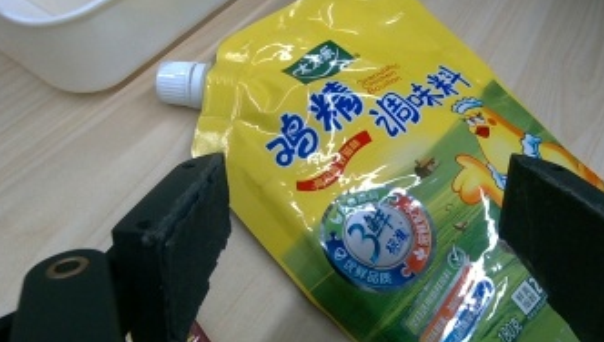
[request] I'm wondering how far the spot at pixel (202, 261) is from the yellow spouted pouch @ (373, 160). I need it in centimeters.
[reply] 9.8 cm
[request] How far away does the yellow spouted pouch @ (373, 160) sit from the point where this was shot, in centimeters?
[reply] 16.3 cm
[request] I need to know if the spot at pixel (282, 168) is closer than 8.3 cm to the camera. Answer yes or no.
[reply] No
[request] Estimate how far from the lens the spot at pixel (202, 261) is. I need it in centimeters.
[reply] 8.3 cm
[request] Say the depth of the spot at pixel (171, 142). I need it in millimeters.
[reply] 183 mm
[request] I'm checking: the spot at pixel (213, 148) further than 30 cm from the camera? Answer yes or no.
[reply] No
